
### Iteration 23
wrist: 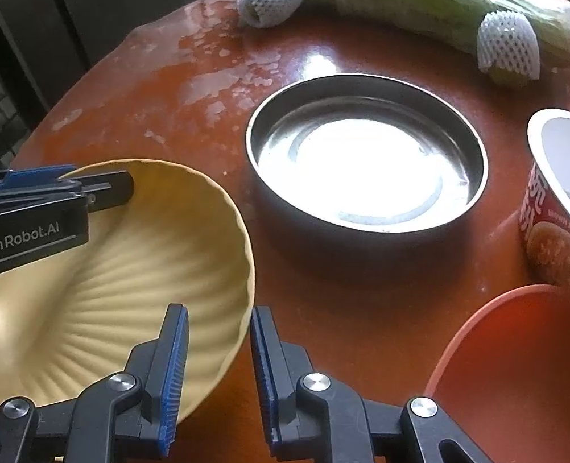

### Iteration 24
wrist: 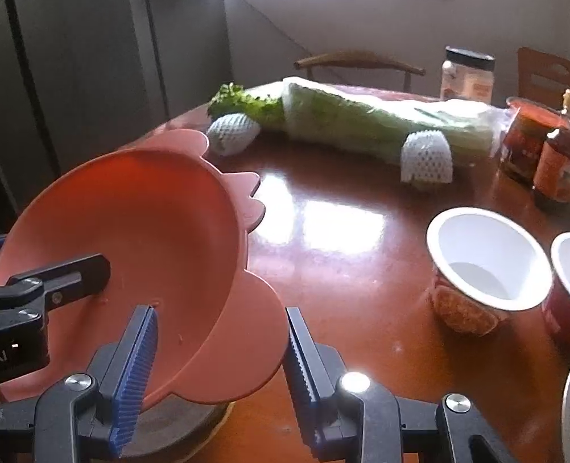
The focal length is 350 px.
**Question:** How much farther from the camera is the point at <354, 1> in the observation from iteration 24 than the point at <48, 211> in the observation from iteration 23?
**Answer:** 103.9 cm.

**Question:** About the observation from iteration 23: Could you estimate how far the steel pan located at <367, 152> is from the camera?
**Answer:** Around 20.9 cm.


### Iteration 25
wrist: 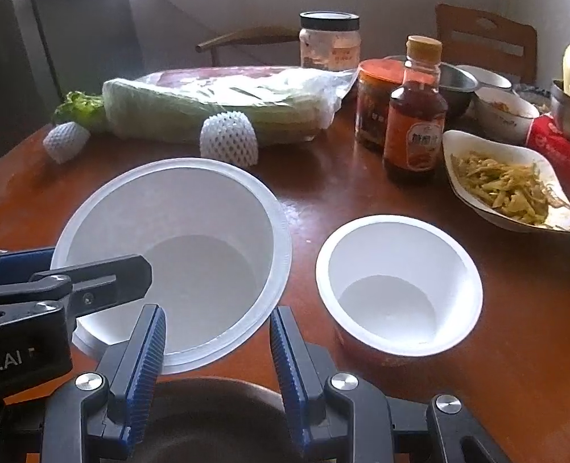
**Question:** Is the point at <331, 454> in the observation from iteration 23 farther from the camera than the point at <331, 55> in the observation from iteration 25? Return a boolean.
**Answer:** False

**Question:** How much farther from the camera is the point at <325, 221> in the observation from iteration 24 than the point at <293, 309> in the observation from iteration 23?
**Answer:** 19.1 cm.


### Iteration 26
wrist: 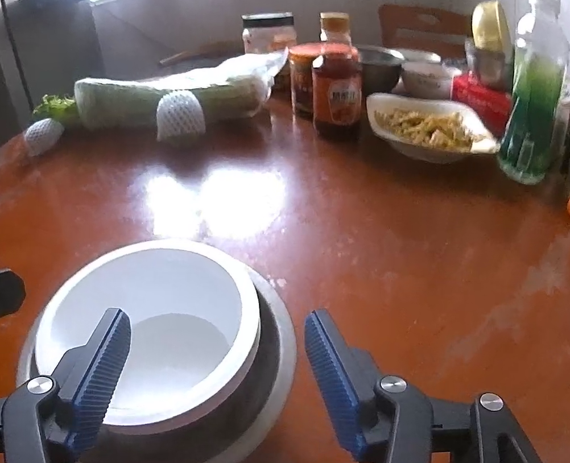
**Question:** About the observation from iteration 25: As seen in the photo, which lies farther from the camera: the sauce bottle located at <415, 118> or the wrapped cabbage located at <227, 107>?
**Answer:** The wrapped cabbage.

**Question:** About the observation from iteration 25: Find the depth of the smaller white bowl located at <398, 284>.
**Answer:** Around 25.6 cm.


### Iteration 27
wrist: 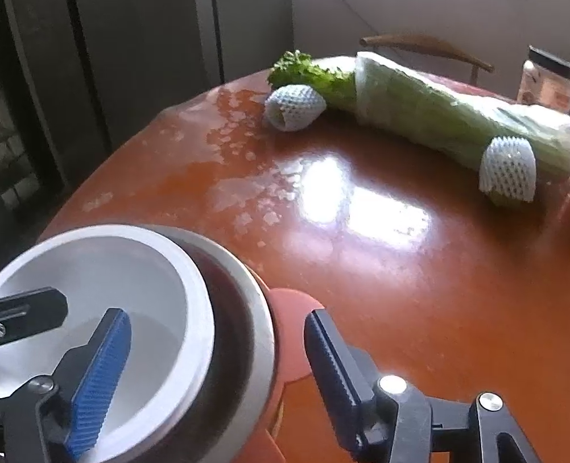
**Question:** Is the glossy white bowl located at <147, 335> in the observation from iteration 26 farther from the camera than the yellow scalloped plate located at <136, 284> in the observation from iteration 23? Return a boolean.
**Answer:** True

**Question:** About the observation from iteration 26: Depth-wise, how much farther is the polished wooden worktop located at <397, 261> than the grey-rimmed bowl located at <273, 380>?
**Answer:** Around 12.1 cm.

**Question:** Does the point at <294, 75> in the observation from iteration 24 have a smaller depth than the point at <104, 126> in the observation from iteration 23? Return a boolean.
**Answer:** False

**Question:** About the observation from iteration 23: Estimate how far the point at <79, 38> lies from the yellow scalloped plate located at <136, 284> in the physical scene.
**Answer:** Around 114.6 cm.

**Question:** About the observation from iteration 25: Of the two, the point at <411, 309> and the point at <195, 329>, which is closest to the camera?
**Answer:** The point at <195, 329>.

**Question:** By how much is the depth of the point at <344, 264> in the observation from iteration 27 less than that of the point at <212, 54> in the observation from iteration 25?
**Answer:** 88.6 cm.

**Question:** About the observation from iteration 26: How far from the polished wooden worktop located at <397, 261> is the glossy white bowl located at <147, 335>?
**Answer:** Around 18.7 cm.

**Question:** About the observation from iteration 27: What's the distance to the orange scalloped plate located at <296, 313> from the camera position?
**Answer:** Around 21.8 cm.

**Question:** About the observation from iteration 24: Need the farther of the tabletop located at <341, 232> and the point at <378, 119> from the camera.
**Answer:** The point at <378, 119>.

